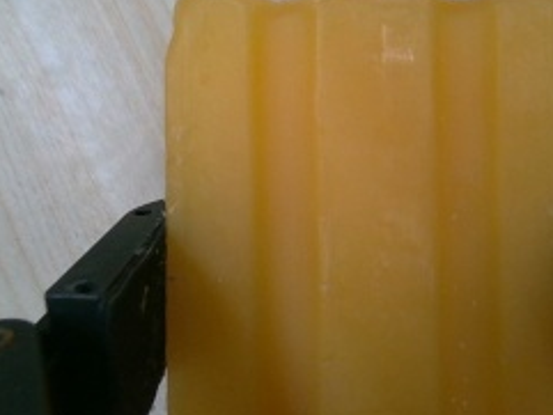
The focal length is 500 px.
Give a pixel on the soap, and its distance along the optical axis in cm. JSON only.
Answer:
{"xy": [377, 225], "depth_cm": 7.4}

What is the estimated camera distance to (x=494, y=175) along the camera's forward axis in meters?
0.07

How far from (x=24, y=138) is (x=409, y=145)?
0.09 m

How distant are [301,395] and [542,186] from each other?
4.9cm

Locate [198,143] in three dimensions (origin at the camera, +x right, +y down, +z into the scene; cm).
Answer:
(-1.2, -1.0, 7.9)

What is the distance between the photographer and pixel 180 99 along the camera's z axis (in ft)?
0.26

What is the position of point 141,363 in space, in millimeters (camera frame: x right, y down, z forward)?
(-20, 23, 75)

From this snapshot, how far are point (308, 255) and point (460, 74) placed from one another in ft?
0.12

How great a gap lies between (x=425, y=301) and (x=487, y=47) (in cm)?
4.1

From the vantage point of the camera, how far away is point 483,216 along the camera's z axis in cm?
7.5

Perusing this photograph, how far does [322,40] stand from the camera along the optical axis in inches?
2.91

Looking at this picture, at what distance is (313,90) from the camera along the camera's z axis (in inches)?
2.94

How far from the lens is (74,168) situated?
120 mm

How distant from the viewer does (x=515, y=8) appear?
7.4 centimetres

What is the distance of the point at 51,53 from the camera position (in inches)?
4.77
